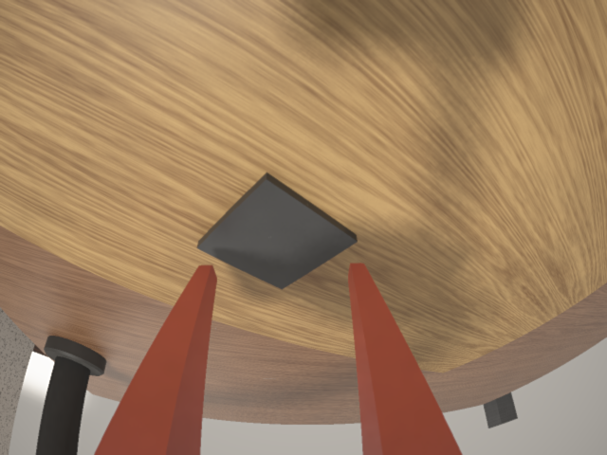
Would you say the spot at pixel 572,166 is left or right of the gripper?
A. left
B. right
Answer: B.
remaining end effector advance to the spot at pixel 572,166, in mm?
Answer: 19 millimetres
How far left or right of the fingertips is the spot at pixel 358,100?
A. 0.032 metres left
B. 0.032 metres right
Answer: B.
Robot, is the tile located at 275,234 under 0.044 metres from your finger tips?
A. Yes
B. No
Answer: A.
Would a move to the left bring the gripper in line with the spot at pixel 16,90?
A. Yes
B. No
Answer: A.
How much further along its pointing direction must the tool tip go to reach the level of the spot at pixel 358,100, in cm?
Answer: 1.5 centimetres
